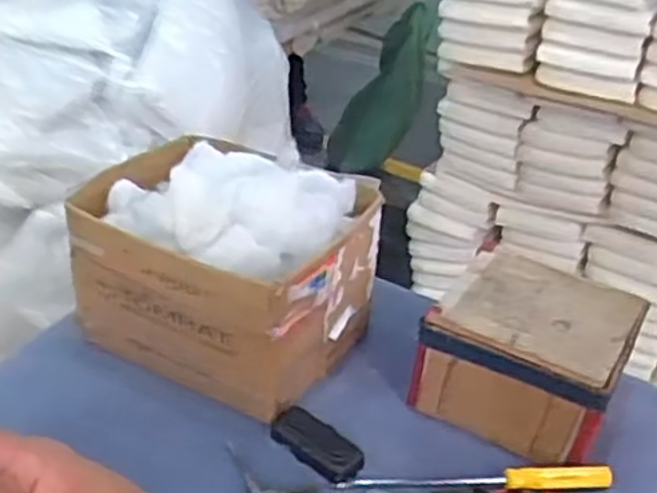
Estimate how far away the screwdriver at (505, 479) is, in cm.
89.7
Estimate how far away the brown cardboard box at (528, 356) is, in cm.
100.9
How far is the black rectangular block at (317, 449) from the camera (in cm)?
94.2
